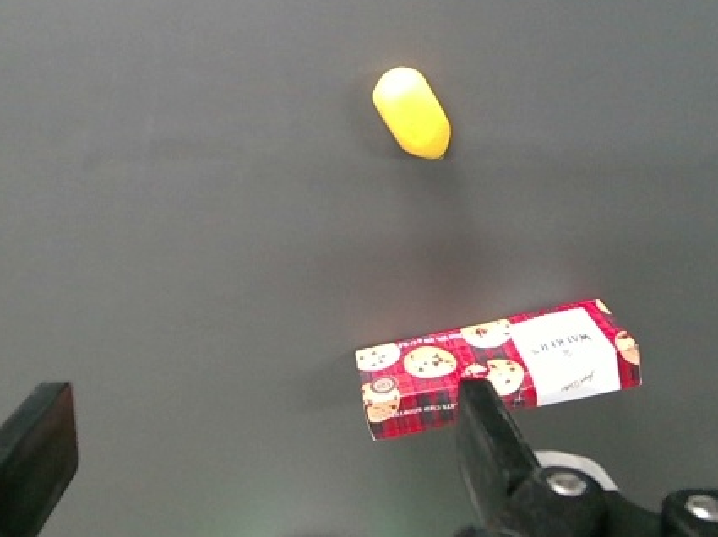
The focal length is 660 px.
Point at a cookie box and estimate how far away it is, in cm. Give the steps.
Pixel: (565, 353)
Edge pixels: (361, 395), (632, 338)
Span in the image = sqrt((632 - 361)^2 + (395 - 338)^2) = 277 px
Physical span ≈ 25.5 cm
Distance = focal length * physical span / span in the image = 660 * 25.5 / 277 = 60.8 cm
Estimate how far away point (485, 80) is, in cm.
57.8
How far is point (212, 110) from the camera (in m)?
0.584
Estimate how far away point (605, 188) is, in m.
0.599
